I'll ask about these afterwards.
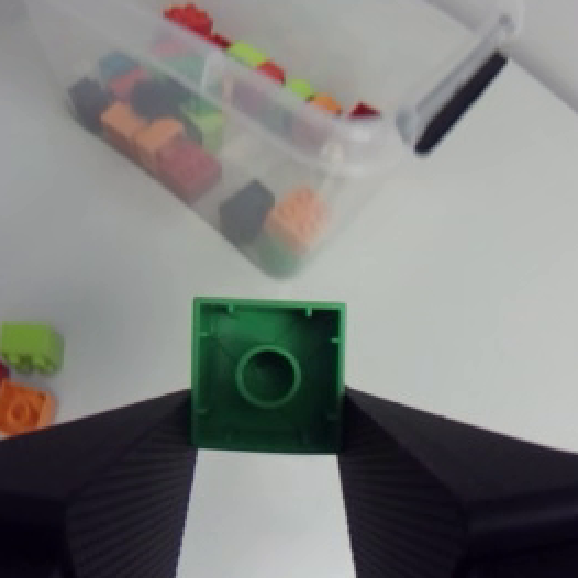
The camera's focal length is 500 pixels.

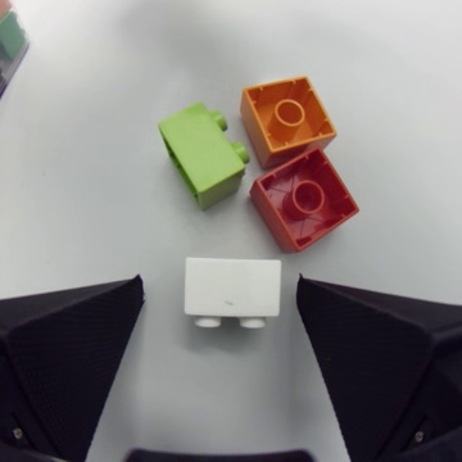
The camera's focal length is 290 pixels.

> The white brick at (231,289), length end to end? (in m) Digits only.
0.031
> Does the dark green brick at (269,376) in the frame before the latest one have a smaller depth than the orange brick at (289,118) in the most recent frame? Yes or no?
Yes.
